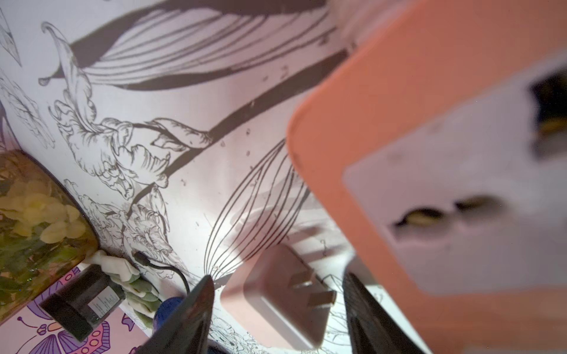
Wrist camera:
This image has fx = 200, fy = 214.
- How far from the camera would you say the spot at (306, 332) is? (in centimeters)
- 8.5 centimeters
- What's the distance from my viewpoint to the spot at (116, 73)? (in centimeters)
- 10.0 centimeters
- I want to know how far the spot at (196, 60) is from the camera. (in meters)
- 0.077 meters
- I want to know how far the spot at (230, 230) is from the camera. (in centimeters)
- 12.0 centimeters
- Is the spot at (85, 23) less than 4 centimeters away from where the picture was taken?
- no
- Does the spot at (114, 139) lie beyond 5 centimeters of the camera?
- yes
